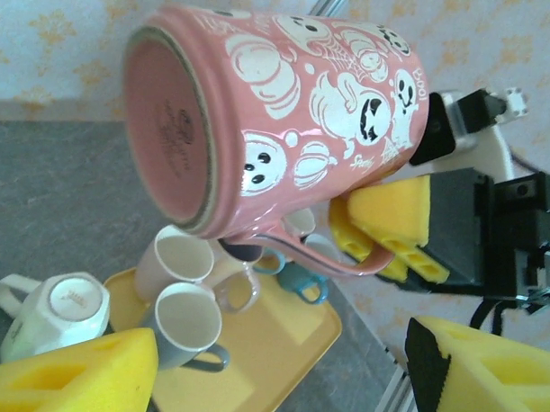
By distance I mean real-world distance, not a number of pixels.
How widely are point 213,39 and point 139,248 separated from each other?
484 millimetres

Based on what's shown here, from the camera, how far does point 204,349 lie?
14.95 inches

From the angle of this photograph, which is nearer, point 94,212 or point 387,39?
point 387,39

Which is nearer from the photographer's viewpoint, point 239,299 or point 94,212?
point 94,212

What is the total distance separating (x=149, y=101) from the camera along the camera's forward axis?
0.437 ft

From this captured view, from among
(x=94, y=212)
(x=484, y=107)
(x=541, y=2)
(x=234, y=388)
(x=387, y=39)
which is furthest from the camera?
(x=541, y=2)

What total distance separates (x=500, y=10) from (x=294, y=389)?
0.713m

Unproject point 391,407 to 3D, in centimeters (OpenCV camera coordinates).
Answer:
(21.5, 37.3, 65.2)

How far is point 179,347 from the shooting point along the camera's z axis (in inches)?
14.30

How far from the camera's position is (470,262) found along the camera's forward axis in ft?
0.570

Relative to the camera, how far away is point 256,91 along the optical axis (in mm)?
105

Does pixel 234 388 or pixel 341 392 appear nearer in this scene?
pixel 234 388

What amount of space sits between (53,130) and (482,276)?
632 millimetres

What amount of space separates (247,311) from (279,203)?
487 mm

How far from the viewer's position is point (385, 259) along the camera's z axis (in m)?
0.184

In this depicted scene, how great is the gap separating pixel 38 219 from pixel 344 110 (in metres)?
0.482

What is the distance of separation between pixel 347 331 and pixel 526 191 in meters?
0.581

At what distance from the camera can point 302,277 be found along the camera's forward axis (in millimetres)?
628

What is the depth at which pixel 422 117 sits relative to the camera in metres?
0.165

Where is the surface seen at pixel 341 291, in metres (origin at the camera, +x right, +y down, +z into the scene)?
(0.146, 0.188, 0.774)

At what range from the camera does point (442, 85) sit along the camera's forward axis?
667 millimetres

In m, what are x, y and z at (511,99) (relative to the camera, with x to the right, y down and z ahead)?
(0.147, -0.066, 0.217)

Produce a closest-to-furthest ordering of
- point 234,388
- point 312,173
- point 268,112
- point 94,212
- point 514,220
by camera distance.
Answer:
point 268,112 < point 312,173 < point 514,220 < point 234,388 < point 94,212
